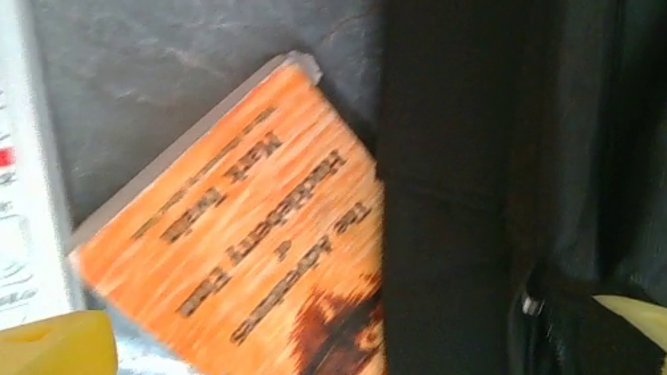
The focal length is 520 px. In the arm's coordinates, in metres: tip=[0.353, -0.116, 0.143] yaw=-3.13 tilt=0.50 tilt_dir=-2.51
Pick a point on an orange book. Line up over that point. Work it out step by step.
Orange book: at (236, 248)
Spot straight below the gripper: (227, 183)
Gap right in the picture ≈ 0.002 m
Gap up in the picture ≈ -0.025 m
Picture right, in the arm's axes = (cos(yaw), sin(yaw)) = (cos(-3.13), sin(-3.13)) = (-1.000, -0.012)
Picture up, in the arm's axes = (-sin(yaw), cos(yaw)) = (0.012, -1.000)
Move = gap right * picture right + gap up * picture up = 0.002 * (-1.000, -0.012) + (-0.025) * (0.012, -1.000) = (-0.002, 0.025) m
Target = tip + move = (0.353, -0.116) + (-0.002, 0.025) = (0.351, -0.091) m
Distance to move = sqrt((-0.002)^2 + 0.025^2) = 0.025 m
Lined up before moving (within 0.02 m)? 0.025 >= 0.02, so no
